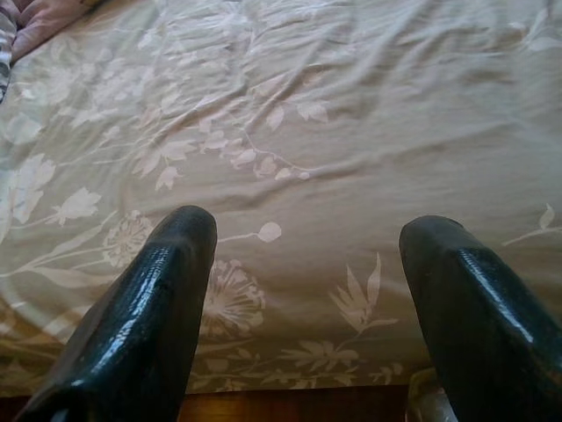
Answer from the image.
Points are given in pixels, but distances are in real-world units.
(1) Judging from the image, how far is pixel <385, 230> from pixel <366, 260>? Roughly is fine. Tell me briefly.
Solution: Looks like 31 mm.
(2) What depth would a depth sensor at the camera report for pixel <517, 171>? Roughly is fine. Answer in a sentence.
Solution: Its depth is about 296 mm.
(3) Quick one: depth of pixel <385, 230>? Roughly is fine. Tell me briefly.
Solution: Estimated at 299 mm.
(4) the depth at pixel <326, 90>? Roughly is fine. Tell me briefly.
Solution: Maybe 395 mm.
